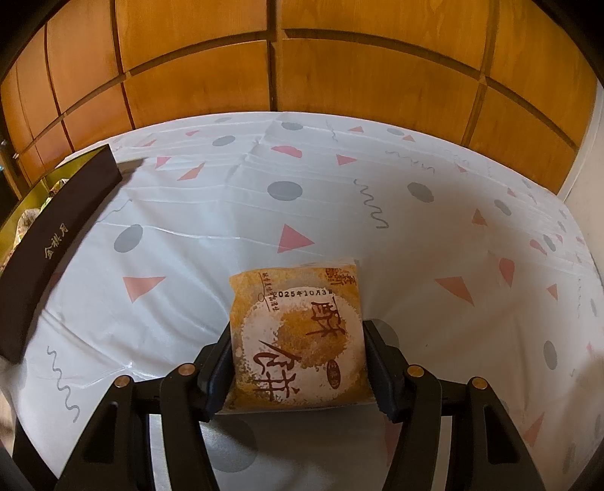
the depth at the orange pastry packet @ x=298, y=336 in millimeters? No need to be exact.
93
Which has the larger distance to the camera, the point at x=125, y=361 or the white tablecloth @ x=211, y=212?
white tablecloth @ x=211, y=212
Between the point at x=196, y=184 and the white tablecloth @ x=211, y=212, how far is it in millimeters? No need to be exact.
51
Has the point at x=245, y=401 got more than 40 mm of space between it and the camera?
Yes.
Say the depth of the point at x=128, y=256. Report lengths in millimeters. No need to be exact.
147
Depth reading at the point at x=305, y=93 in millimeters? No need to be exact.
339
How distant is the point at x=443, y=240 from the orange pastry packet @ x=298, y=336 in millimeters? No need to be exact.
152
